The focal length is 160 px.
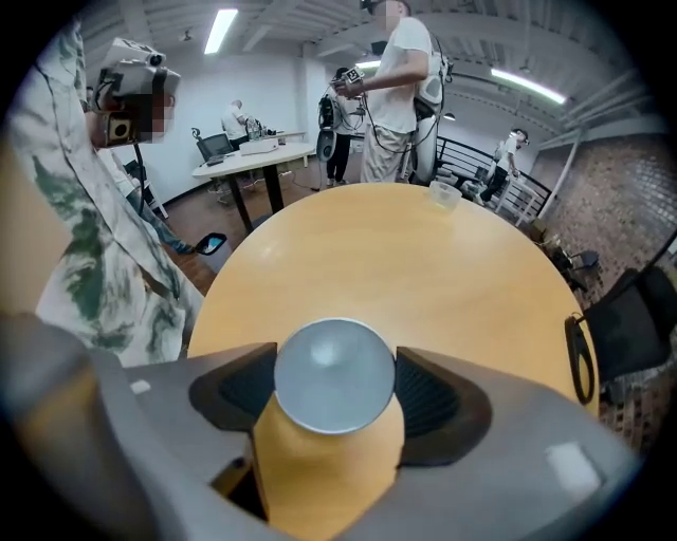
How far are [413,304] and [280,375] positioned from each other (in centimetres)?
19.4

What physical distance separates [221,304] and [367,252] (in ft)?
0.82

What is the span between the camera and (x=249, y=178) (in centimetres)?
230.5

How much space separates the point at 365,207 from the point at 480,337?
364mm

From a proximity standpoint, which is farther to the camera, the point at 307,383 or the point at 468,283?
the point at 468,283

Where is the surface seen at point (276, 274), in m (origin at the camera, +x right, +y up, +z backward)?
(-0.096, -0.009, -0.239)

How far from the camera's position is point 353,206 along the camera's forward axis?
0.39 metres

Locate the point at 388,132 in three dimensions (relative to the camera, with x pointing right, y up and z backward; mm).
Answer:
(295, 796, -744)

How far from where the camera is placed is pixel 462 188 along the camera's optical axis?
114.3 centimetres

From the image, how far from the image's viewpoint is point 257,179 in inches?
94.72

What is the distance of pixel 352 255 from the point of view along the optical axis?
275 mm

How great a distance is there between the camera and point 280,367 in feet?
0.28

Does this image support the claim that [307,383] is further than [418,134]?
No

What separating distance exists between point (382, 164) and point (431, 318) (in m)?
1.02

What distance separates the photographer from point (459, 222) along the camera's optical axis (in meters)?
0.39

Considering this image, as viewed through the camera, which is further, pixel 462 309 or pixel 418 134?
pixel 418 134

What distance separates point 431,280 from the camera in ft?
0.80
